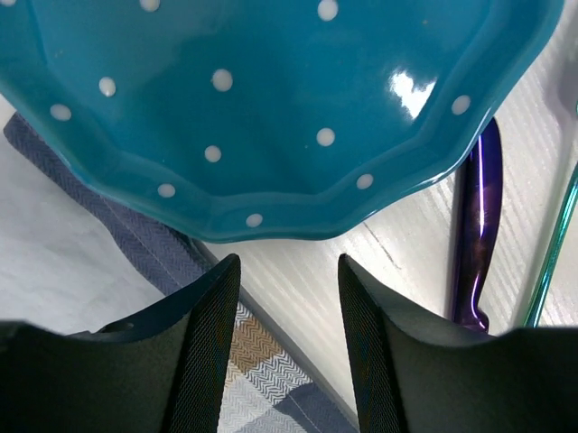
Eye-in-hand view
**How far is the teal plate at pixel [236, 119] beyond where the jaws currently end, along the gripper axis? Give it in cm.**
about 3.7 centimeters

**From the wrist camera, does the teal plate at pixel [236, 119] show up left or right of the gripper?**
left

